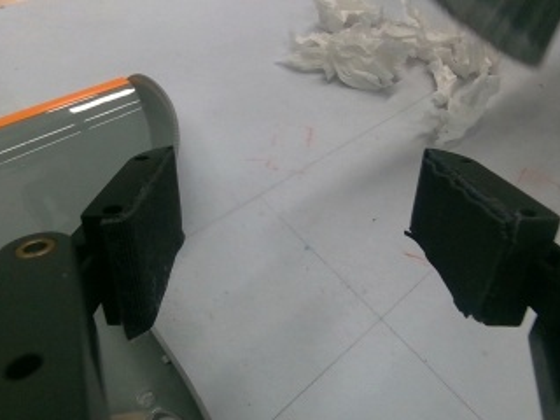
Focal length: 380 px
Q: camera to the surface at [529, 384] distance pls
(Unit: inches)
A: 6.6 inches
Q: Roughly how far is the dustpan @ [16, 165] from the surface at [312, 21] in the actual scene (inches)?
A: 10.5 inches
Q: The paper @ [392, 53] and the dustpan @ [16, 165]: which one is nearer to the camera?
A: The dustpan
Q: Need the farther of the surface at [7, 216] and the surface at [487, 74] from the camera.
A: The surface at [487, 74]
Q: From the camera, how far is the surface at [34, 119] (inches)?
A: 9.2 inches
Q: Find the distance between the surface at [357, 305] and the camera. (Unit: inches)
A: 7.2 inches
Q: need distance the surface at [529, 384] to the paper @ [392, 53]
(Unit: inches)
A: 10.0 inches
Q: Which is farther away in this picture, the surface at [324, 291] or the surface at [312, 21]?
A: The surface at [312, 21]
